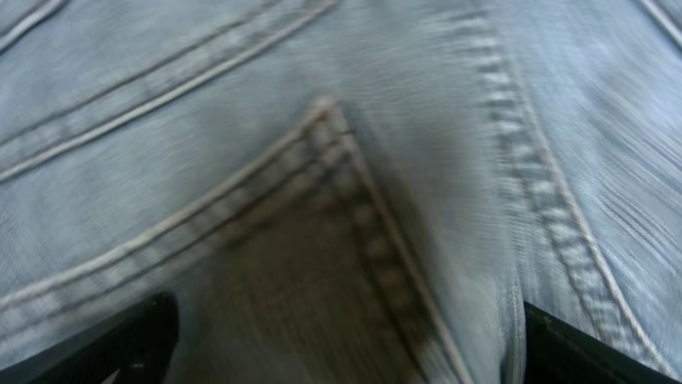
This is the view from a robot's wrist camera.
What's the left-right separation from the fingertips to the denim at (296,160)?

0.5 in to the left

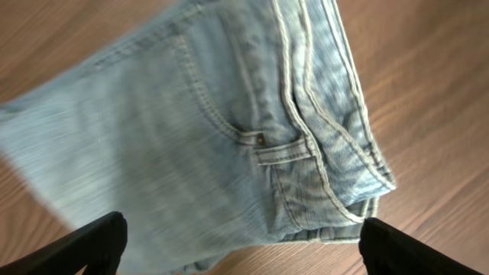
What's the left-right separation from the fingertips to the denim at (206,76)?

1.4 in to the left

